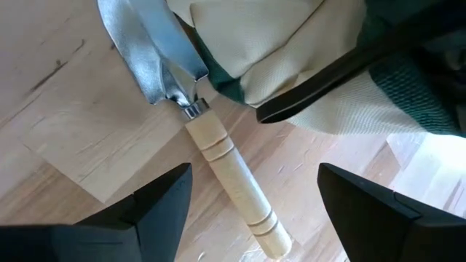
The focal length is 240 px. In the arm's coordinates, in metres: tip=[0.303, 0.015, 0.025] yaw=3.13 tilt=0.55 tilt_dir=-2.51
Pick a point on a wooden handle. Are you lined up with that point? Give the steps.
Wooden handle: at (206, 129)
Spot straight below the gripper: (236, 163)
Error right in the image ≈ -0.017 m
Error up in the image ≈ 0.018 m
Image right, in the arm's axes = (cos(yaw), sin(yaw)) = (cos(3.13), sin(3.13)) = (-1.000, 0.012)
Image up, in the arm's axes = (-sin(yaw), cos(yaw)) = (-0.012, -1.000)
Move = error right × image right + error up × image up = -0.017 × (-1.000, 0.012) + 0.018 × (-0.012, -1.000) = (0.017, -0.018) m
Target = tip + move = (0.303, 0.015) + (0.017, -0.018) = (0.320, -0.003) m
Length of the move = √(0.017² + (-0.018)²) = 0.025 m
Lined up (within 0.02 m)? 0.025 ≥ 0.02, so no
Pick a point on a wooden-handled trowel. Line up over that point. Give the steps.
Wooden-handled trowel: at (153, 44)
Spot straight below the gripper: (236, 163)
Error right in the image ≈ -0.044 m
Error up in the image ≈ 0.059 m
Image right, in the arm's axes = (cos(yaw), sin(yaw)) = (cos(3.13), sin(3.13)) = (-1.000, 0.012)
Image up, in the arm's axes = (-sin(yaw), cos(yaw)) = (-0.012, -1.000)
Move = error right × image right + error up × image up = -0.044 × (-1.000, 0.012) + 0.059 × (-0.012, -1.000) = (0.043, -0.060) m
Target = tip + move = (0.303, 0.015) + (0.043, -0.060) = (0.346, -0.045) m
Length of the move = √(0.043² + (-0.060)²) = 0.074 m
Lined up already (within 0.02 m)? 0.074 ≥ 0.02, so no
